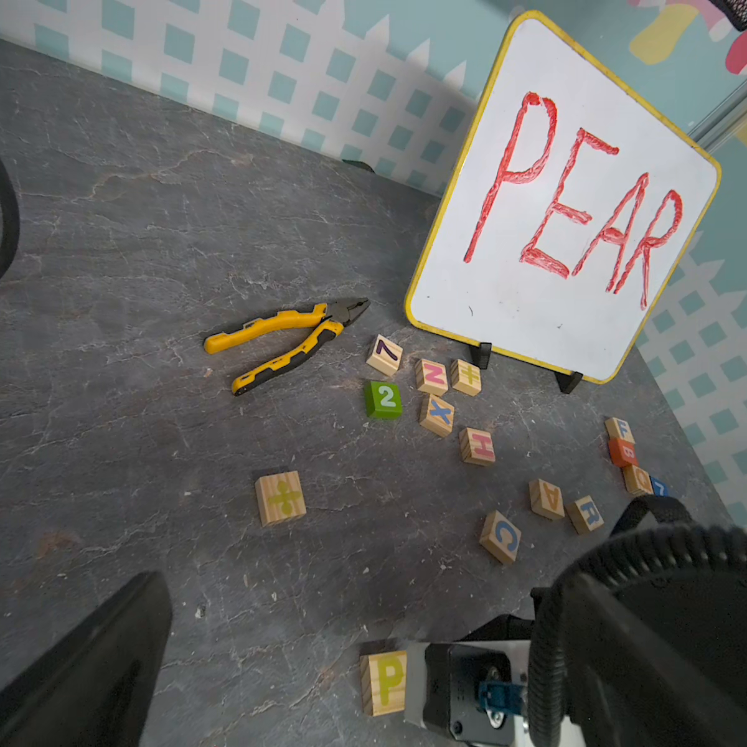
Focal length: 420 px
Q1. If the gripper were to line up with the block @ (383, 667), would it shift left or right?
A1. I'm going with right.

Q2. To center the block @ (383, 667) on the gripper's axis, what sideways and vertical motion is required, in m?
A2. It's 0.014 m right and 0.201 m down.

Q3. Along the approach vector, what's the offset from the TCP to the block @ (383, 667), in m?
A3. 0.096 m along the approach axis.

